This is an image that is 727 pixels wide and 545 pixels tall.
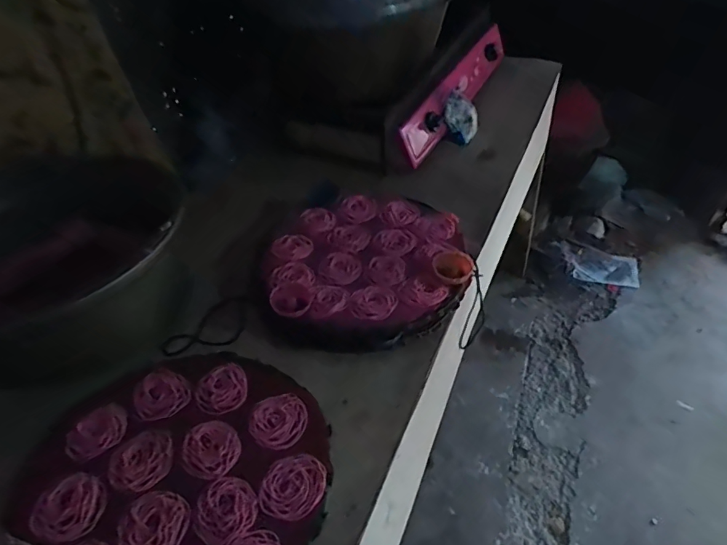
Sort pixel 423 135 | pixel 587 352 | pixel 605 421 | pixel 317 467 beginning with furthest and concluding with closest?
pixel 587 352 > pixel 605 421 > pixel 423 135 > pixel 317 467

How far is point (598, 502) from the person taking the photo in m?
1.440

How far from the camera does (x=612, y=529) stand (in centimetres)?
138.2

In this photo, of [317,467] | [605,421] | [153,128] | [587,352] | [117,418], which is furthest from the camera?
[587,352]

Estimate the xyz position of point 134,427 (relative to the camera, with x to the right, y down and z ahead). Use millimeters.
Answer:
(-308, 208, 626)

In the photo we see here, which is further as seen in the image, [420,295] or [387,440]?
[420,295]

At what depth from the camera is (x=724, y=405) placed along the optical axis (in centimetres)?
166.3

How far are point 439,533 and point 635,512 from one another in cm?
60.3

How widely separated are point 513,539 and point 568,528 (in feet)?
0.564

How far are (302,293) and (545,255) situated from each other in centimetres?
184.5

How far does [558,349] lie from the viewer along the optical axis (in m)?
1.904

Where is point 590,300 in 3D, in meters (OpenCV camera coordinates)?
(0.999, 0.123, 2.048)

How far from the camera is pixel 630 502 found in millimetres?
1444

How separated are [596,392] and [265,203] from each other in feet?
4.735

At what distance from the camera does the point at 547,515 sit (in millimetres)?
1408

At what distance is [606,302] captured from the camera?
204.1cm

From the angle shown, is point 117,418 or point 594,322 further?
point 594,322

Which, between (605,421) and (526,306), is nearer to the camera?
(605,421)

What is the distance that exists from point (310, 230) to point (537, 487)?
3.823 feet

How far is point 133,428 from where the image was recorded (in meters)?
0.625

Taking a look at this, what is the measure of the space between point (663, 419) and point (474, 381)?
2.174 ft

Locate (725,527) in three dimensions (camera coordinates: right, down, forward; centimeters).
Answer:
(106.9, 75.3, 137.6)

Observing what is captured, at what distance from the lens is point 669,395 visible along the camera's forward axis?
5.600 ft
